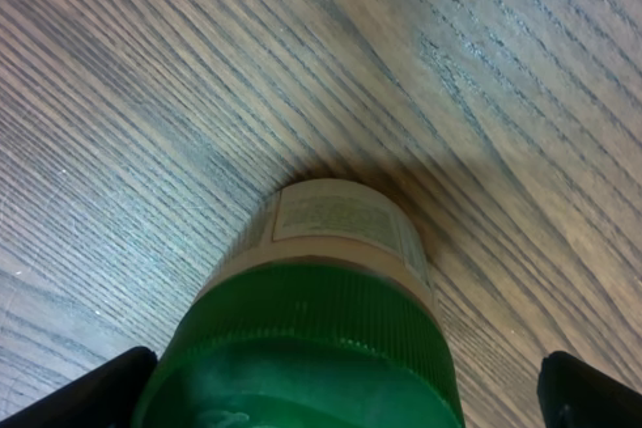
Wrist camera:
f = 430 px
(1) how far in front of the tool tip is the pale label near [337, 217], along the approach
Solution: 3.3 cm.
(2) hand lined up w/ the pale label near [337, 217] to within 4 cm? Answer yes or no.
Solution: Yes
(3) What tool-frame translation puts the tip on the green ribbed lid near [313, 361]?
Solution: Estimate: 0.7 cm left, 1.8 cm up and 1.6 cm back.
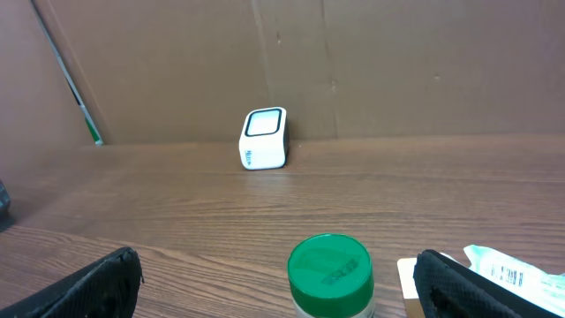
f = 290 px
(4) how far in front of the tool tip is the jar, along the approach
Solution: 9.1 cm.
